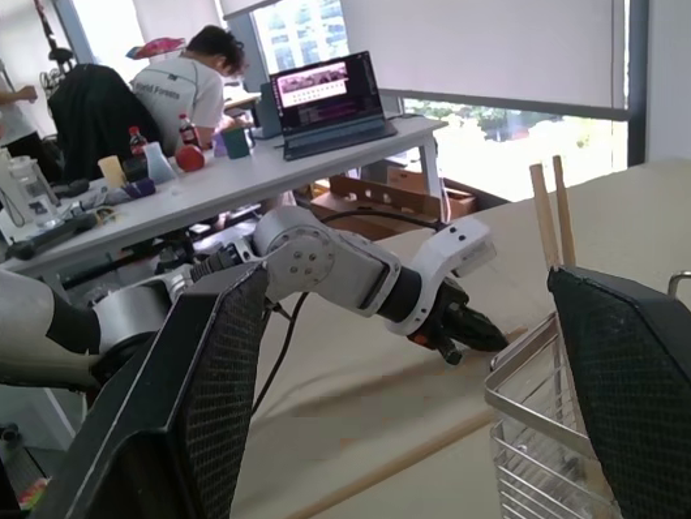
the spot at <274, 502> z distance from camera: 38 centimeters
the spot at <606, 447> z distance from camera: 8 centimeters
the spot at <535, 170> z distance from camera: 30 centimeters
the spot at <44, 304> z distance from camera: 35 centimeters
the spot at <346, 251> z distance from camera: 41 centimeters
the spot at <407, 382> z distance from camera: 48 centimeters
